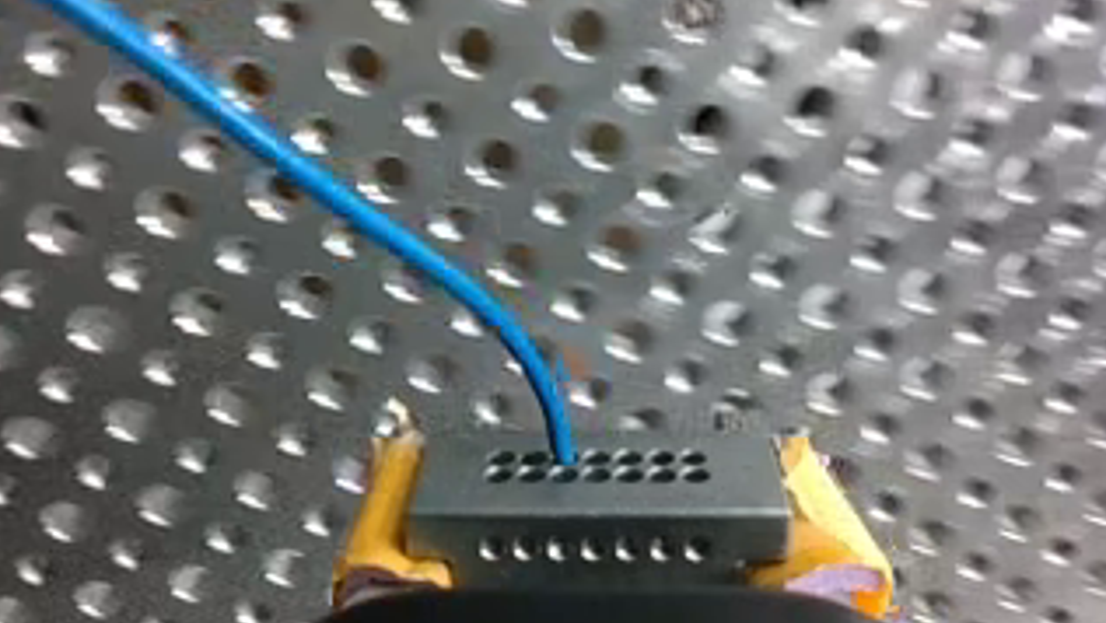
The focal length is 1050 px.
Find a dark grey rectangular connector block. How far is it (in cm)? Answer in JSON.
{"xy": [666, 512], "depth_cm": 11.2}
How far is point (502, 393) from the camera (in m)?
0.21
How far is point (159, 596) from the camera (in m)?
0.23
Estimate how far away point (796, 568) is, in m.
0.11
